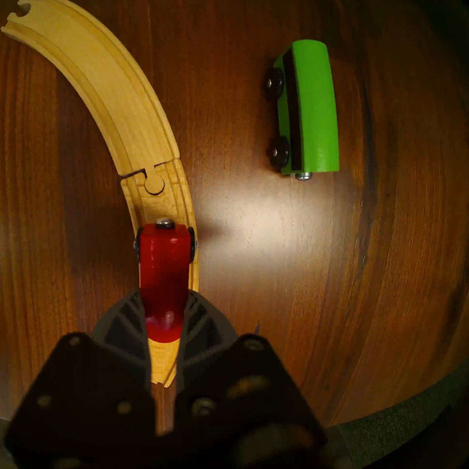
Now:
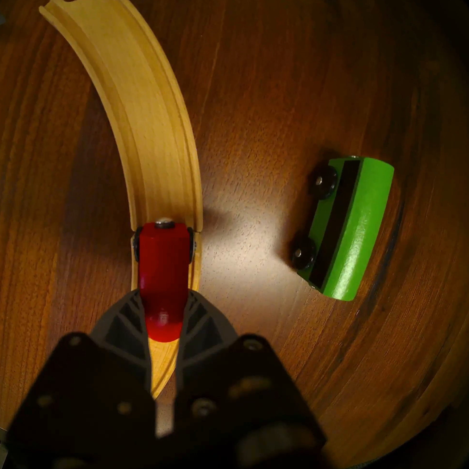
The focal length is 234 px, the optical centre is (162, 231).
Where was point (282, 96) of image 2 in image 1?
[215, 27]
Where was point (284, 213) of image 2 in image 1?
[251, 123]
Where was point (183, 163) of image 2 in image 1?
[145, 103]
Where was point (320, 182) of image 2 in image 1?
[270, 83]
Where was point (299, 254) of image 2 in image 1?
[275, 153]
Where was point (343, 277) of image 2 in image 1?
[320, 152]
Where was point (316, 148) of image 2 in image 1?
[261, 60]
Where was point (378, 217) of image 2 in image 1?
[329, 88]
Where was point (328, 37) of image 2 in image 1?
out of view
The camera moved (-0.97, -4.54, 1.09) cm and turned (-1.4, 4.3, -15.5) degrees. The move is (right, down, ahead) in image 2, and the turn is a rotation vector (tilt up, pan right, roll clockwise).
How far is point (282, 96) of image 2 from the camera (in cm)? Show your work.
Same point in image 1: (215, 27)
Lens distortion: too large to triangulate
Depth ~ 12.2 cm
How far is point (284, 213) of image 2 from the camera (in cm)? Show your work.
Same point in image 1: (251, 123)
Lens distortion: too large to triangulate
Depth ~ 13.6 cm
